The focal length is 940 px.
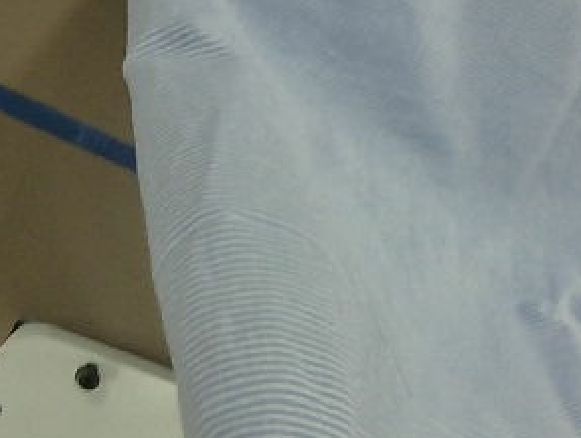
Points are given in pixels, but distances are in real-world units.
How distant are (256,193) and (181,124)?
0.122 feet

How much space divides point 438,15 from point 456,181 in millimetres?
73

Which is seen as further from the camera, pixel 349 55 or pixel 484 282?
pixel 484 282

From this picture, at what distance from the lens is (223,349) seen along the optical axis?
7.14 inches

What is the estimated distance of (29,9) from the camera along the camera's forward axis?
0.369 meters

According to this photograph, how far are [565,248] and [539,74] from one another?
8.4 centimetres

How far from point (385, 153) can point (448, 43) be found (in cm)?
5.3

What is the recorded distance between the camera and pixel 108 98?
1.267 ft

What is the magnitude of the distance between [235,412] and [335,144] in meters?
0.235

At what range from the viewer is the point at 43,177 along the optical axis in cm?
38.6

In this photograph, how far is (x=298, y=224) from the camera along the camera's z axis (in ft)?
0.735

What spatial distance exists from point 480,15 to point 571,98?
59 millimetres

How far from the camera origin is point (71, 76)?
38.0cm

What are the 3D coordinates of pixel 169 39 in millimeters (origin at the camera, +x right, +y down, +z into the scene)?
(-39, -57, 297)

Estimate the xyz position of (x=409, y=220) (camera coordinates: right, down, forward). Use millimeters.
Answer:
(51, 0, 409)

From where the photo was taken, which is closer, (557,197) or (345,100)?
(345,100)

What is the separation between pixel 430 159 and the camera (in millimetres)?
414

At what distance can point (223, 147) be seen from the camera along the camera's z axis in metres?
0.242

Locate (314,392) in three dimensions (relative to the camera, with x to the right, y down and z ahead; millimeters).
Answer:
(4, 31, 170)

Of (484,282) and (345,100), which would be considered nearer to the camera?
(345,100)

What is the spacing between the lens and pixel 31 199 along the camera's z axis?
38.7 cm
